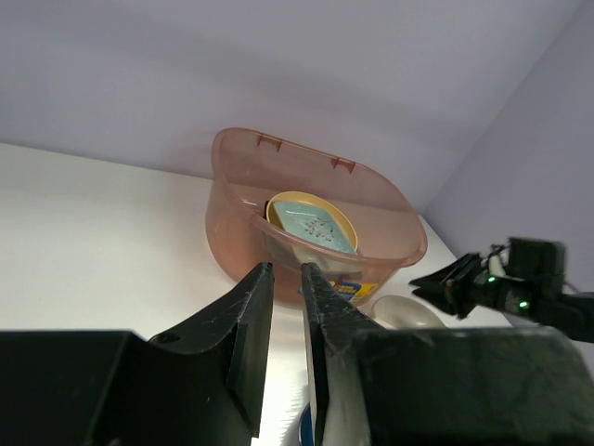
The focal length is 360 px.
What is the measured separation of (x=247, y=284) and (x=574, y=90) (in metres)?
0.98

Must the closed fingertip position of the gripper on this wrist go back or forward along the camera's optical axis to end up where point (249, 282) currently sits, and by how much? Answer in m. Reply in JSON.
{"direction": "back", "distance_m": 0.033}

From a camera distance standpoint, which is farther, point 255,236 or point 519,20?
point 519,20

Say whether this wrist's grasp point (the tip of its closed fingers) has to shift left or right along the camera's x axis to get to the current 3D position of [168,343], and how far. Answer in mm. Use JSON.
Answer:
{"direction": "left", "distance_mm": 20}

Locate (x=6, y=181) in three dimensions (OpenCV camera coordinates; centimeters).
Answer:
(-45.5, -7.2, 55.7)

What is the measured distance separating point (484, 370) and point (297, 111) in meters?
0.78

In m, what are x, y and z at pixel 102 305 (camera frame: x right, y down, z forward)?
(-0.257, 0.100, 0.470)

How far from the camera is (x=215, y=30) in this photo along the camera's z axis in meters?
0.61

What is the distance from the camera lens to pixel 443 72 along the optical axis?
81.3 centimetres

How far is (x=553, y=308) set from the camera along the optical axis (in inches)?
19.00

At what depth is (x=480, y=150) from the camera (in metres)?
0.99

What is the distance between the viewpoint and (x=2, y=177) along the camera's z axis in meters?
0.56

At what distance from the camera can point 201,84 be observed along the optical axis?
0.66 m

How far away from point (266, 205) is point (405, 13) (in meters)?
0.46

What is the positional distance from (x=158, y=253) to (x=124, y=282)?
0.258 ft

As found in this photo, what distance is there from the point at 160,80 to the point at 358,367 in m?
0.71

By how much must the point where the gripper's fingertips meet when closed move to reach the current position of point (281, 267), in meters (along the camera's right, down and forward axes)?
(-0.021, 0.042, 0.395)

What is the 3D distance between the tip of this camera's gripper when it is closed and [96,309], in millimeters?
412

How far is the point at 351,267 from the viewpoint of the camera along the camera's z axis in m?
0.53

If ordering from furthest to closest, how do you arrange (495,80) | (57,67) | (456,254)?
(456,254) → (495,80) → (57,67)

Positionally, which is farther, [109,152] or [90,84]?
[109,152]

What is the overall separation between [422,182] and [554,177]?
319mm

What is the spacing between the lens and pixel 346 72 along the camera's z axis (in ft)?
2.43

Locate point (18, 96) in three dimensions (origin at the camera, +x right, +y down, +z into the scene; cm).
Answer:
(-45.7, -21.4, 58.4)

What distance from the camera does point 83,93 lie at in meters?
0.61

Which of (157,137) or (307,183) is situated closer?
(157,137)

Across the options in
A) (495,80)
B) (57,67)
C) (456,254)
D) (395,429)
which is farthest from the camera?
(456,254)
